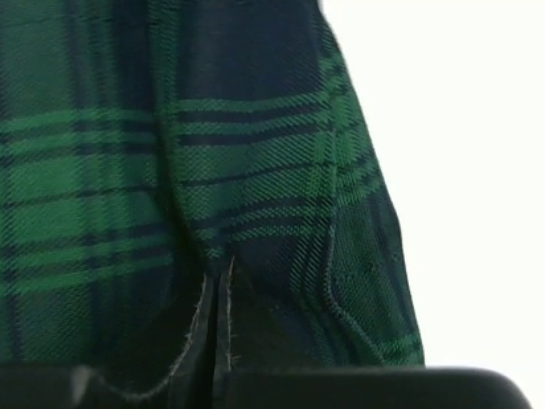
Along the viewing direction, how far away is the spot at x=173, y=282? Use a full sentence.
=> From the viewpoint of this photo, the spot at x=173, y=282 is 13.3cm away.
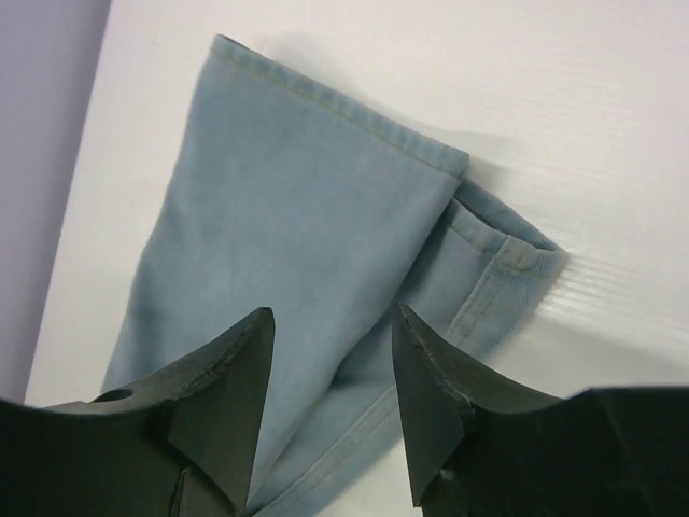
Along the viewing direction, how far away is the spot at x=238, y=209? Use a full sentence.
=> From the viewpoint of this photo, the spot at x=238, y=209 is 28.8cm away.
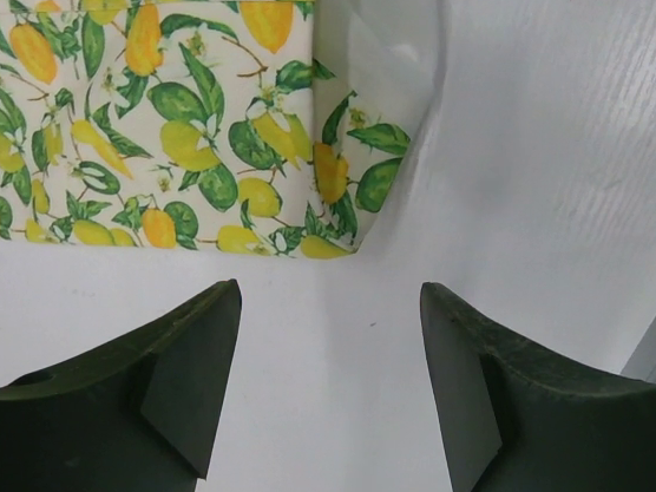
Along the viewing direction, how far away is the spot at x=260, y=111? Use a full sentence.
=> From the viewpoint of this photo, the spot at x=260, y=111 is 14.6cm away.
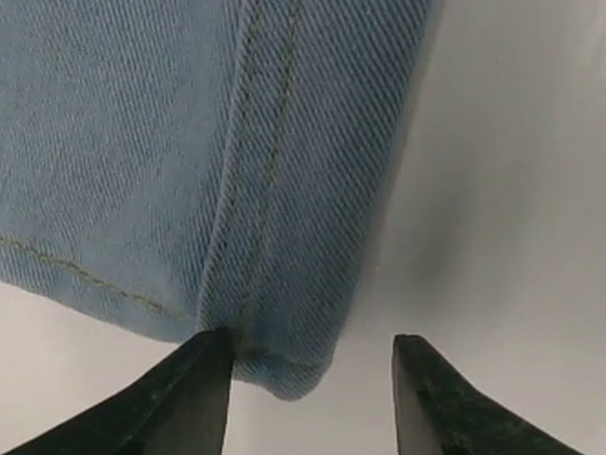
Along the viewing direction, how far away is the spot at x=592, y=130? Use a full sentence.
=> From the viewpoint of this photo, the spot at x=592, y=130 is 12.2cm away.
